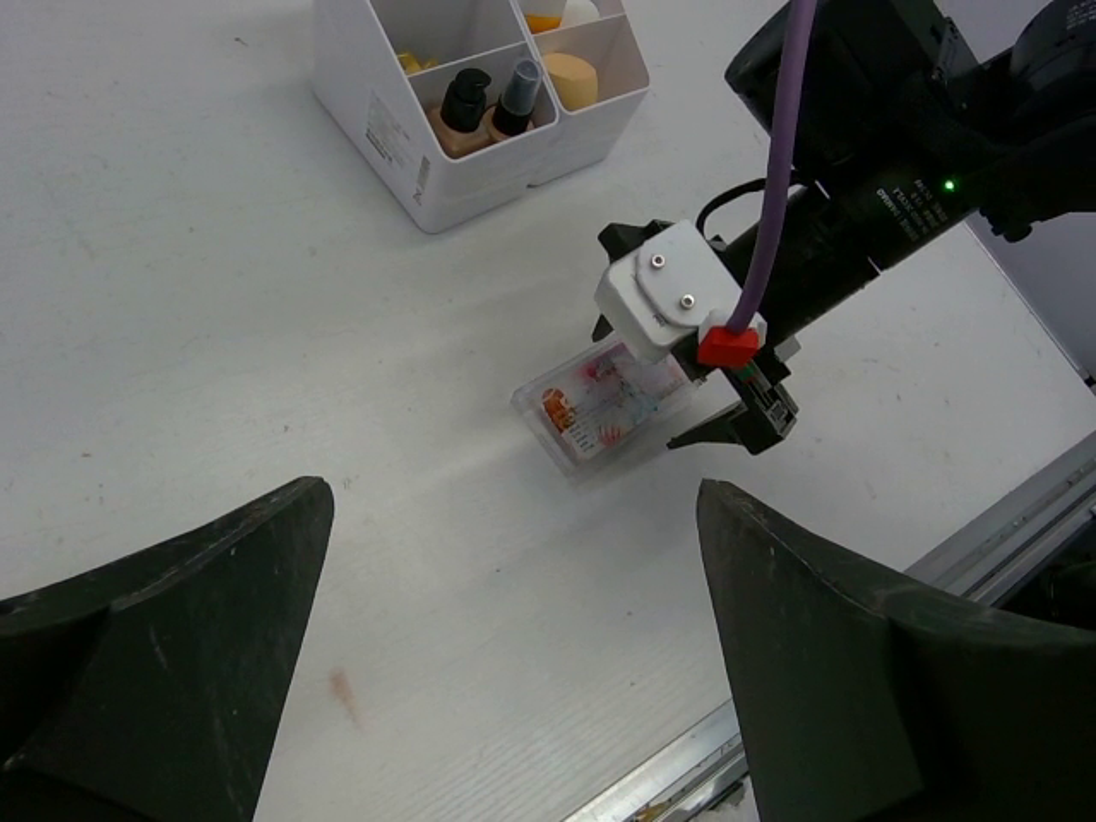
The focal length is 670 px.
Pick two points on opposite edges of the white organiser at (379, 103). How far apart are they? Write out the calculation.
Physical size ≈ 20.8 cm
Edge pixels: (334, 116), (631, 116)
Size in pixels = 631 - 334 = 297 px
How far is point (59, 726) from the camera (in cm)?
6.7
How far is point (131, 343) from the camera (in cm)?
35.7
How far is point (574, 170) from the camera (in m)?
0.509
